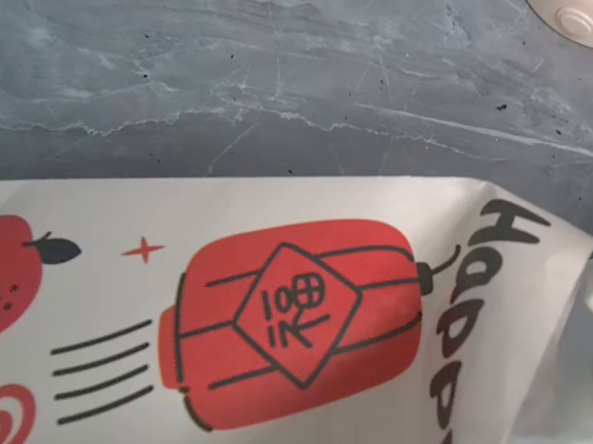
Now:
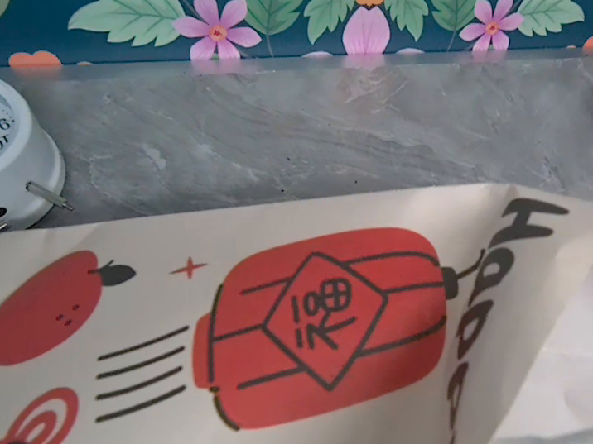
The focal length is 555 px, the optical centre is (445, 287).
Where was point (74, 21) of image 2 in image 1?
out of view
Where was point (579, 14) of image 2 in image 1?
out of view
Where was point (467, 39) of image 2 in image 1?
out of view
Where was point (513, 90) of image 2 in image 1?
out of view
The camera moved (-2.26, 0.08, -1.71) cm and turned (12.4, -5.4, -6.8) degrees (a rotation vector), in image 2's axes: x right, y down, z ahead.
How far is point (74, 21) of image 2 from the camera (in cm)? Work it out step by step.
Same point in image 1: out of view, so can't triangulate
Depth by eye ≈ 40.2 cm
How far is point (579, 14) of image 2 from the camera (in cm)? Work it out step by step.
Same point in image 1: out of view, so can't triangulate
Depth by eye ≈ 55.0 cm
